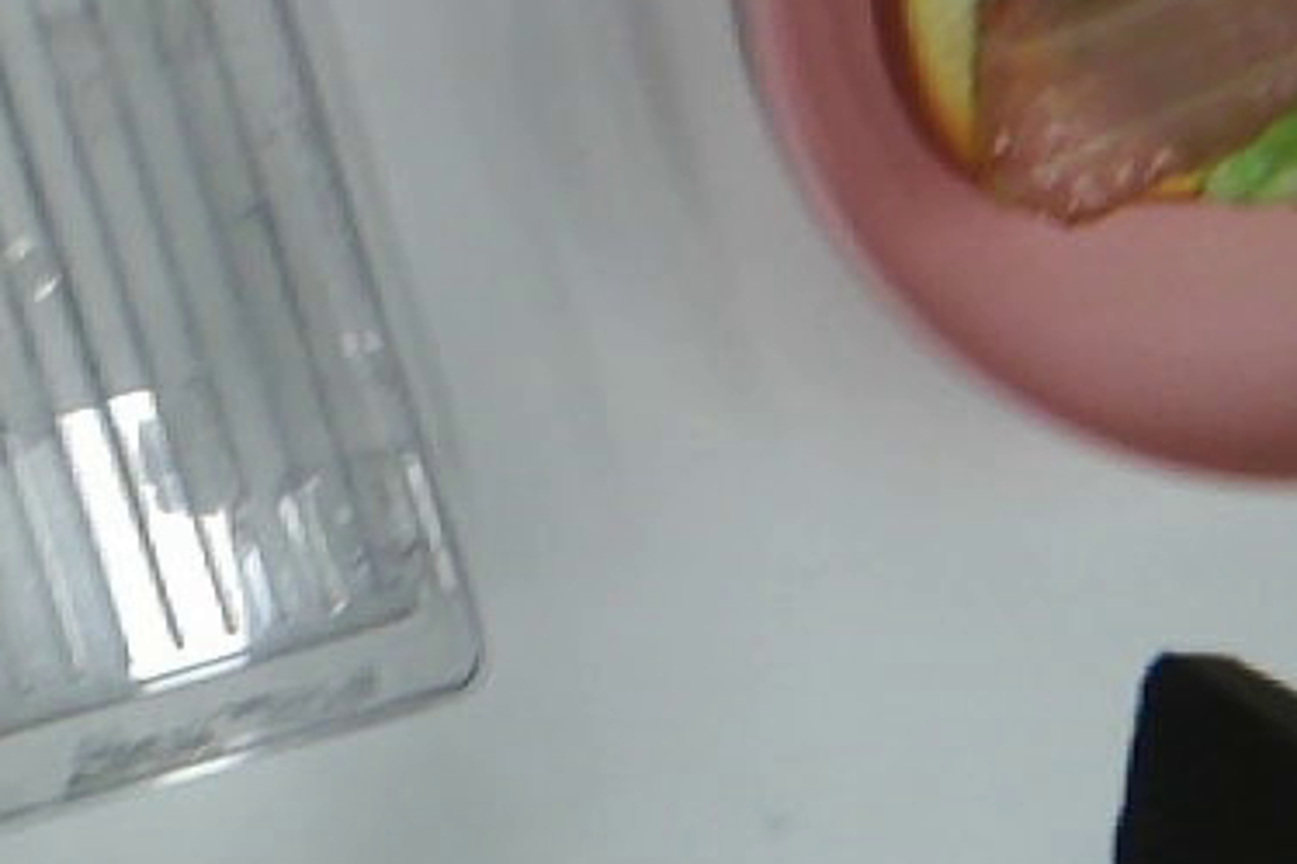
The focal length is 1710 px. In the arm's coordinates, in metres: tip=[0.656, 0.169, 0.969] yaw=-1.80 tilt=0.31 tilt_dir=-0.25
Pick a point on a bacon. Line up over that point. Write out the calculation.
Bacon: at (1139, 64)
Going straight down, the gripper lands at: (401, 433)
Offset right in the image: about 0.140 m
Offset up in the image: about 0.077 m
Image right, in the arm's axes = (cos(yaw), sin(yaw)) = (cos(-1.80), sin(-1.80)) = (-0.227, -0.974)
Image up, in the arm's axes = (-sin(yaw), cos(yaw)) = (0.974, -0.227)
Move = offset right * image right + offset up * image up = 0.140 * (-0.227, -0.974) + 0.077 * (0.974, -0.227) = (0.043, -0.154) m
Goal = tip + move = (0.656, 0.169) + (0.043, -0.154) = (0.699, 0.015) m
Distance to move = sqrt(0.043^2 + (-0.154)^2) = 0.160 m
Lined up before moving (within 0.02 m)? 0.160 >= 0.02, so no
